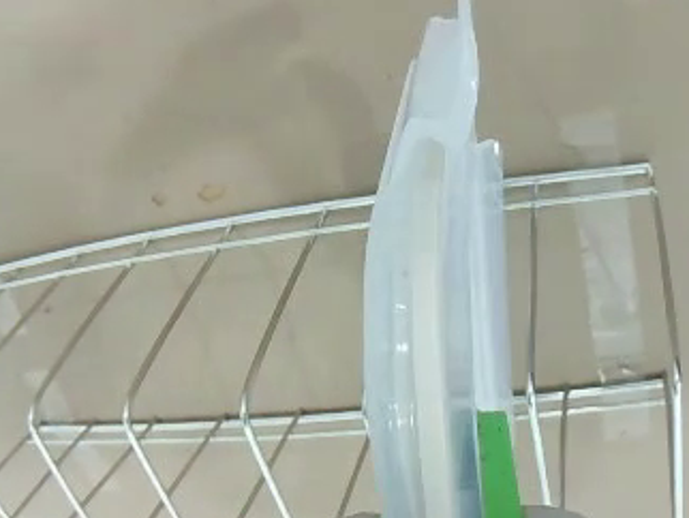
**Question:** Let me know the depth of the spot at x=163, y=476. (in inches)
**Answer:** roughly 14.4 in

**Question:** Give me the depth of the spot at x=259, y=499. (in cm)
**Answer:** roughly 35.1 cm

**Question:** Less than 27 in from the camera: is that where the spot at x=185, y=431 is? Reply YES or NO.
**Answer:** YES

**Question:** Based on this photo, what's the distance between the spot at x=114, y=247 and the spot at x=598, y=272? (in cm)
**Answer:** roughly 18.7 cm

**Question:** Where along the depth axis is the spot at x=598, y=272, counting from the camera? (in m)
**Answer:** roughly 0.247 m

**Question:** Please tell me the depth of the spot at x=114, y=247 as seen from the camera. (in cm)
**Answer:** roughly 30.7 cm

